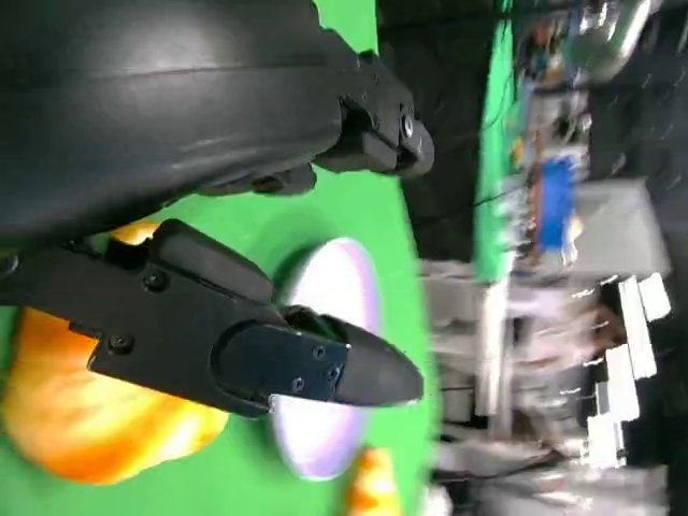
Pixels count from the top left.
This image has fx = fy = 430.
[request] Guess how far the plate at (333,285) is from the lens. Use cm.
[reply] 37.9 centimetres
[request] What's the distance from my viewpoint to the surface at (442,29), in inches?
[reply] 31.0 inches
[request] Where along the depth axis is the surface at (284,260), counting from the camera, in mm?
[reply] 316 millimetres
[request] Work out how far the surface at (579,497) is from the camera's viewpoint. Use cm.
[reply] 213.2 centimetres
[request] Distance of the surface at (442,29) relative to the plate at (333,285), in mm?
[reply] 640 millimetres
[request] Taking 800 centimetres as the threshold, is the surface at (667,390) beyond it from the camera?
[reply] no
